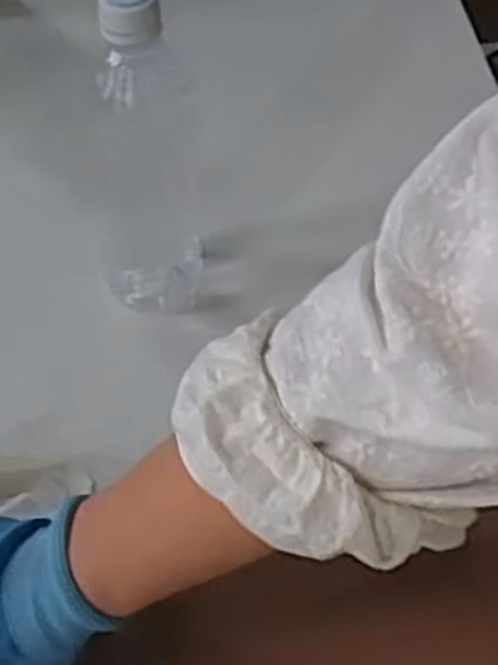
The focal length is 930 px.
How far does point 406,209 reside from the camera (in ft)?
1.060

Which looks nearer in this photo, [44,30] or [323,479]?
[323,479]

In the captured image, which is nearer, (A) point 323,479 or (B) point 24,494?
(A) point 323,479

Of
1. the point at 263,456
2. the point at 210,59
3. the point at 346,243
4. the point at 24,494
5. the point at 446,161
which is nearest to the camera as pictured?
the point at 446,161

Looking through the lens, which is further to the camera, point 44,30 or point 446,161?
point 44,30

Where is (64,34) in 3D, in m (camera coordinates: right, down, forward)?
(-0.162, -0.262, 0.797)

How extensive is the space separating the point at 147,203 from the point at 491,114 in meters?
0.393

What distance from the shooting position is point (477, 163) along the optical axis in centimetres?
31.1

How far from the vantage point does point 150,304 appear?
0.599 m

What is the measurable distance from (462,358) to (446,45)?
1.823ft

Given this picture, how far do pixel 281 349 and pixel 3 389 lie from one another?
32.1cm

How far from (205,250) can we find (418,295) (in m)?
0.324

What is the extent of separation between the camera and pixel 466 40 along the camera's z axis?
2.669 ft

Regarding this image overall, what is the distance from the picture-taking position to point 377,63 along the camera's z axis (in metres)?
0.797

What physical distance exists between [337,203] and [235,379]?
1.146ft

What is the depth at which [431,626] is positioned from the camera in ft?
1.517

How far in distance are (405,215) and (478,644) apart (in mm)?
237

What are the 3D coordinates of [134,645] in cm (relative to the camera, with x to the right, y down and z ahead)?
(-5.5, 14.8, 44.7)

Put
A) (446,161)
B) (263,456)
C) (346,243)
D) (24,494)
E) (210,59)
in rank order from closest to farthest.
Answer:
(446,161) < (263,456) < (24,494) < (346,243) < (210,59)

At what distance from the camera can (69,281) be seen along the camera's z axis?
633 mm

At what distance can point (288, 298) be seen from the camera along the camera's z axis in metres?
0.623

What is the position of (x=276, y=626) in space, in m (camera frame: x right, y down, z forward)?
(0.012, 0.140, 0.456)

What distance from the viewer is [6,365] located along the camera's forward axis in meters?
0.629
